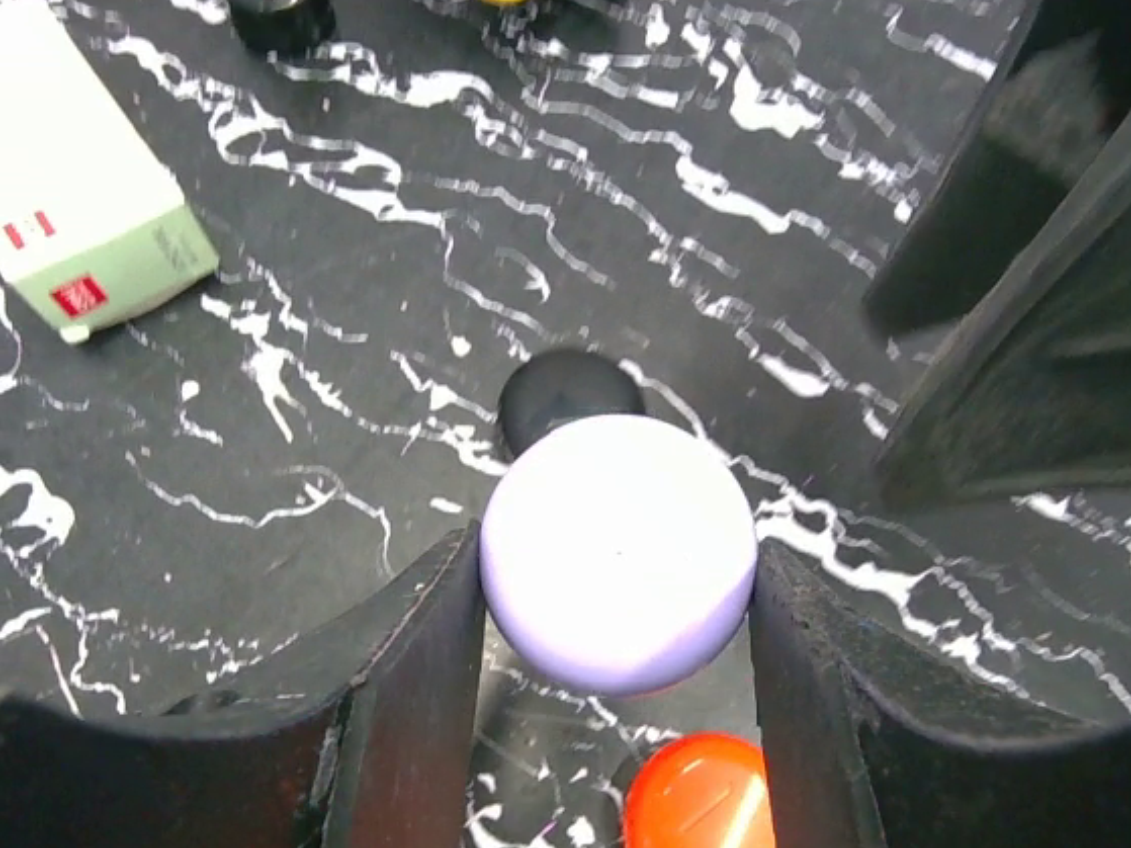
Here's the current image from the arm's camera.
Looking at the lilac round puck at pixel x=622, y=551 and the white-green box at pixel x=88, y=215, what sits nearer the lens is the lilac round puck.
The Euclidean distance from the white-green box at pixel x=88, y=215 to the lilac round puck at pixel x=622, y=551 measures 0.217 meters.
The lilac round puck at pixel x=622, y=551 is approximately 0.047 meters in width.
